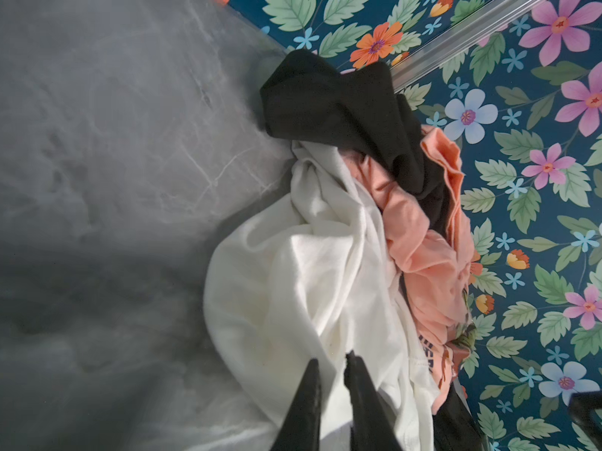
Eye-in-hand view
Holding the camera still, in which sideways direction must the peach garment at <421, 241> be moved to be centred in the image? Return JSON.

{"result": "left"}

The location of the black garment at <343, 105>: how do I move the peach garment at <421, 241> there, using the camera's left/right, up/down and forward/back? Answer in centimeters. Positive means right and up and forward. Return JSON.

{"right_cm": -5.9, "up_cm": 8.3, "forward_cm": -2.8}

